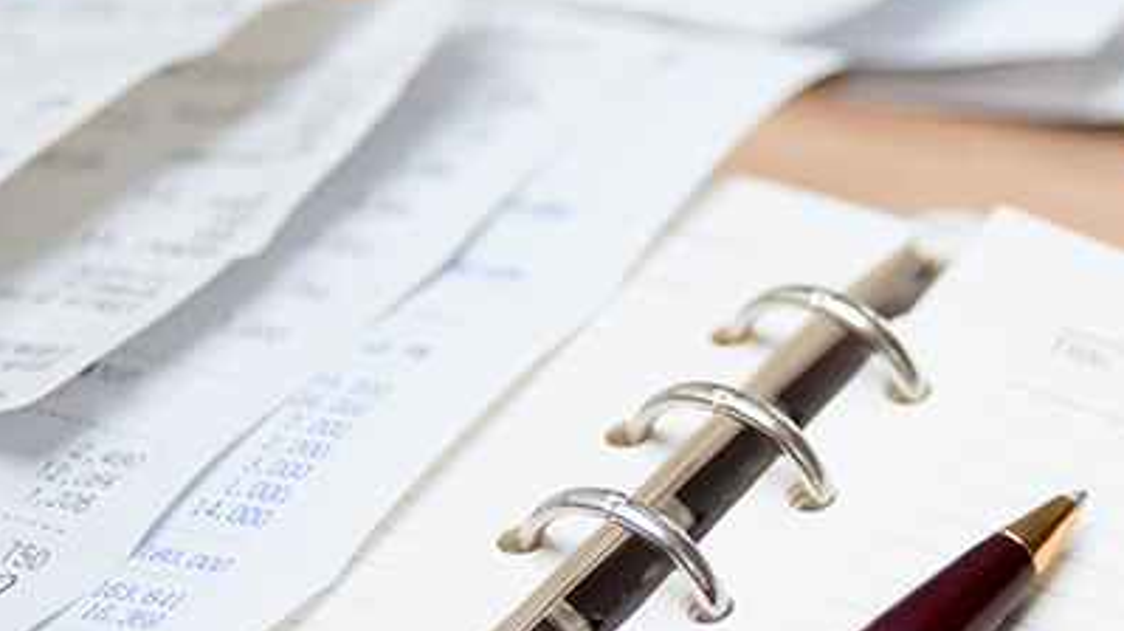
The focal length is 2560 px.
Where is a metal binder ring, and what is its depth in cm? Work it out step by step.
Position in the image: (745, 418)
Edges: (646, 401), (832, 483)
Size in pixels = √((832 − 646)² + (483 − 401)²) = 203 px
Physical size ≈ 2.1 cm
Depth = focal length × physical size / size in pixels = 2560 × 2.1 / 203 = 26.5 cm
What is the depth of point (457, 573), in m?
0.26
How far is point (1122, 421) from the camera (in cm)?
26.9
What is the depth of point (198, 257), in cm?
30.2
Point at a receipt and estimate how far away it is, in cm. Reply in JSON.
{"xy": [122, 212], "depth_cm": 31.7}
